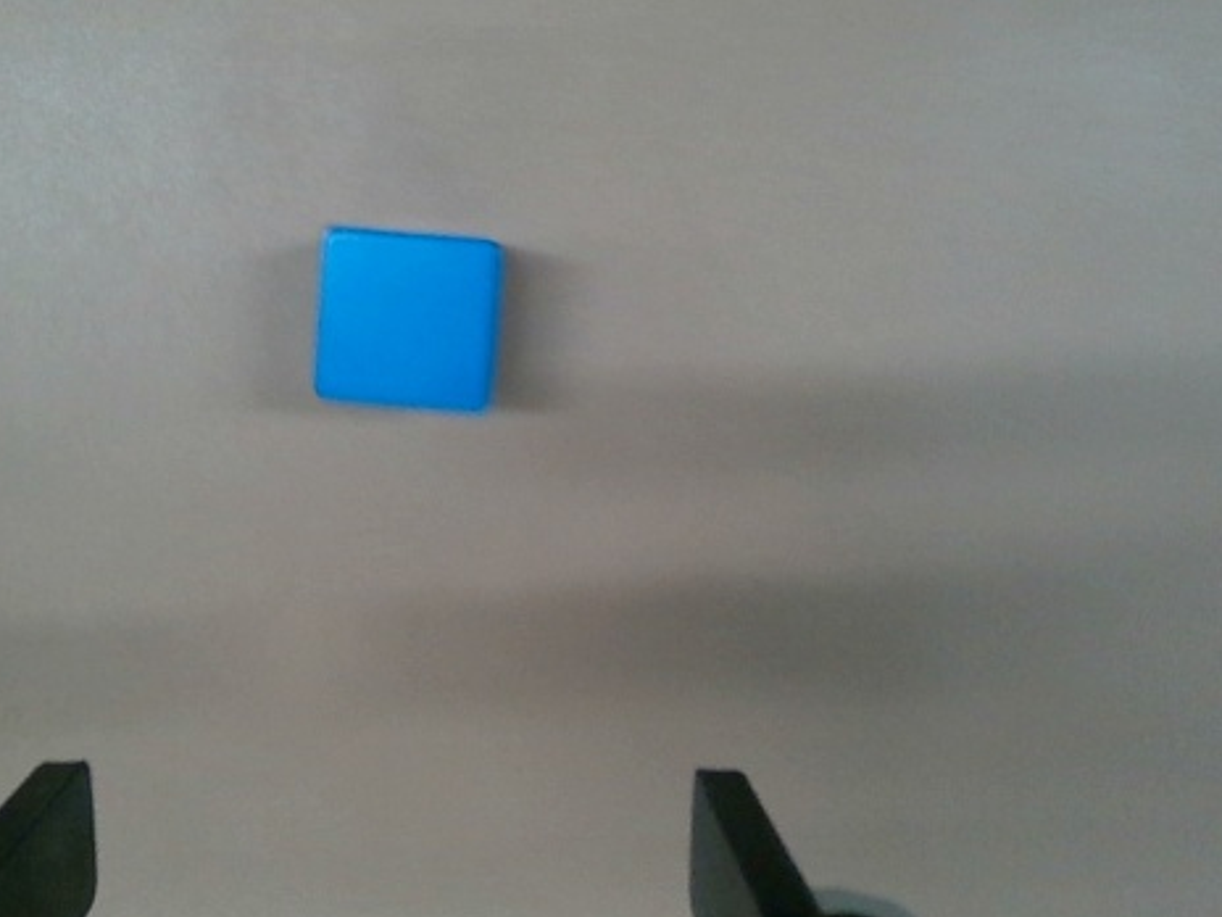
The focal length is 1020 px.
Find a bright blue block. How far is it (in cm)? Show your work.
Location: (406, 301)
Edge pixels: (319, 312), (495, 326)
Size in pixels = sqrt((495 - 319)^2 + (326 - 312)^2) = 177 px
True size ≈ 4.9 cm
Depth = focal length * true size / size in pixels = 1020 * 4.9 / 177 = 28.2 cm
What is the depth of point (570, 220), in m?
0.33
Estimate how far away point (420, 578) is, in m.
0.35
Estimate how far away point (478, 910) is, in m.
0.37
